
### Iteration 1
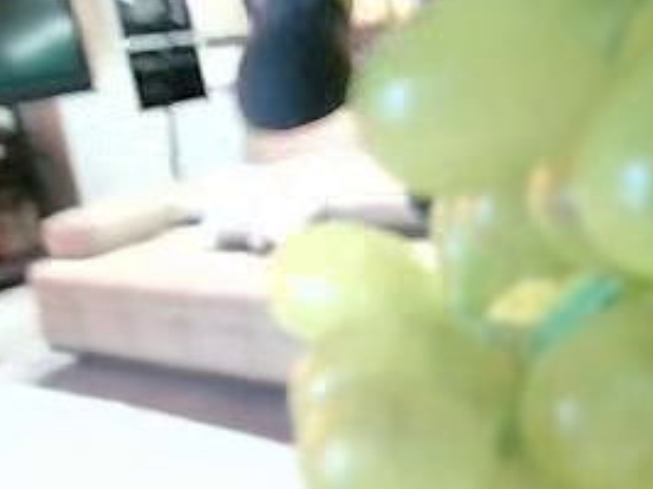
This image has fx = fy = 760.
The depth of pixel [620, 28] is 0.083 metres.
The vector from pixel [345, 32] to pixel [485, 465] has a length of 0.067 metres.

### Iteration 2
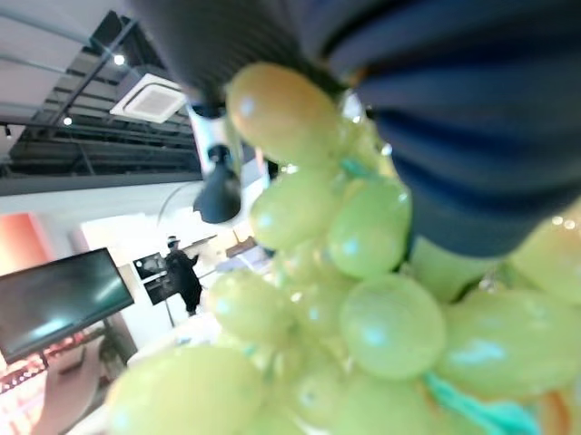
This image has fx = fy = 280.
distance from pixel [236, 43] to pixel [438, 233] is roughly 0.064 metres
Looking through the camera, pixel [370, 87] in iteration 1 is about 0.103 metres away.
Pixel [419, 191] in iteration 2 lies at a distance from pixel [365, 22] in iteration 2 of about 0.032 metres.
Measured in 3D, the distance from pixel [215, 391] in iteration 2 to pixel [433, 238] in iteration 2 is 0.065 metres.
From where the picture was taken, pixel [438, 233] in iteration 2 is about 0.062 metres away.
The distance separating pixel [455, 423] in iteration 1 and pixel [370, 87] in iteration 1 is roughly 0.046 metres.
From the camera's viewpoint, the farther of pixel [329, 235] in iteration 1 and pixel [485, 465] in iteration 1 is pixel [329, 235] in iteration 1.
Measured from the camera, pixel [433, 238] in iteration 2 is 0.064 metres away.
